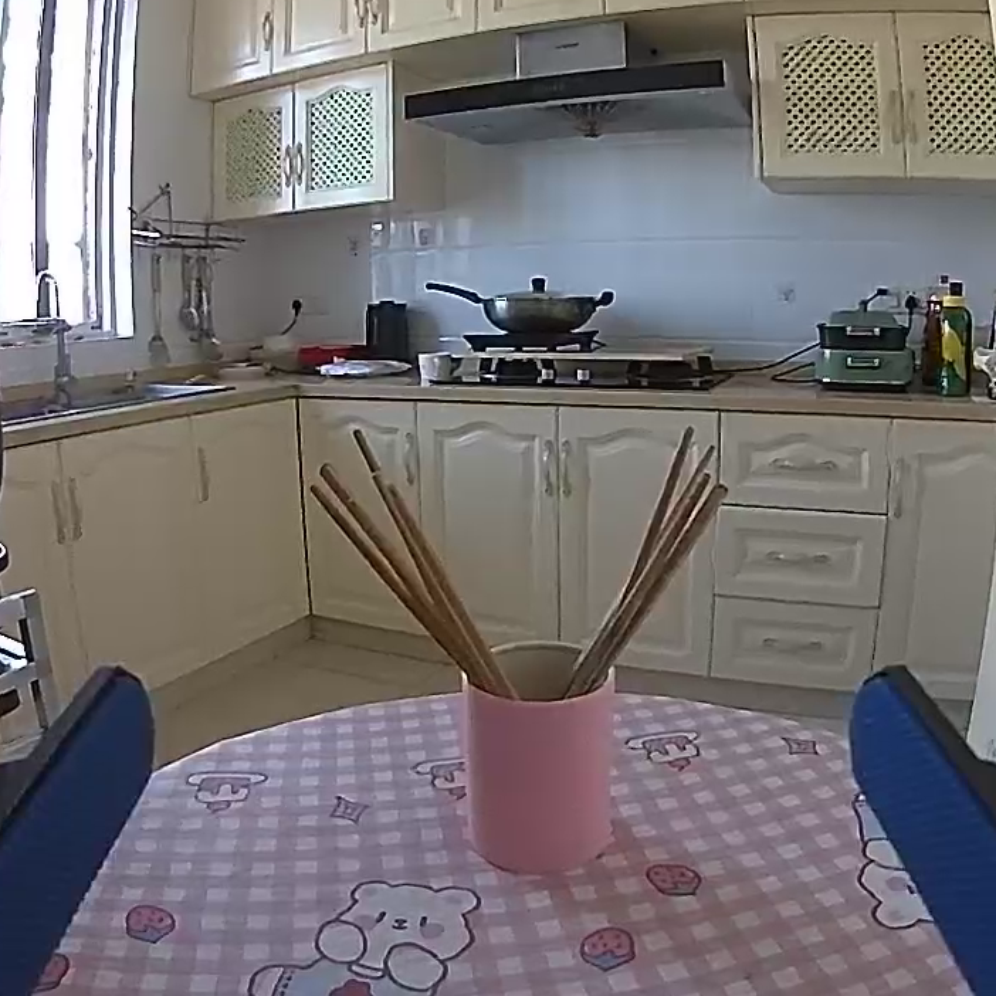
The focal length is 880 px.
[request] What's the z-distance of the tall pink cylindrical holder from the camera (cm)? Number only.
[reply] 41.4
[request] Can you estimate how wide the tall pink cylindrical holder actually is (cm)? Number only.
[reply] 7.6
